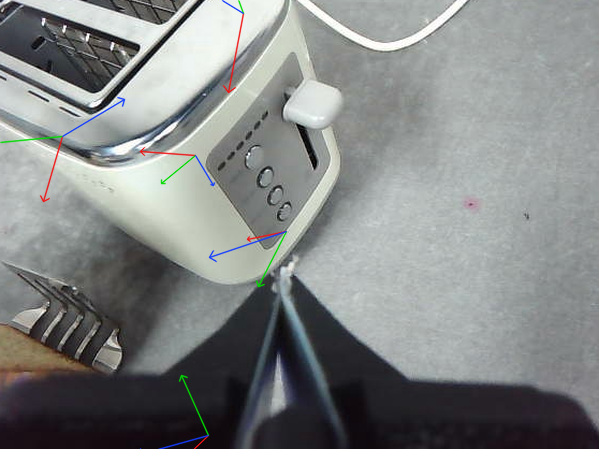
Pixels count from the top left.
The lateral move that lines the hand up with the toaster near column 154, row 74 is 6.7 cm left.
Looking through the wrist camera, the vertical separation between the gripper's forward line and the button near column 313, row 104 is 2.1 cm up.
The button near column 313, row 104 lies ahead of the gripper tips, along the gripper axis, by 14.5 cm.
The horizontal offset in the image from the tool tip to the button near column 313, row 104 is 1.4 cm right.
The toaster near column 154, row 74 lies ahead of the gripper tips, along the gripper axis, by 12.9 cm.
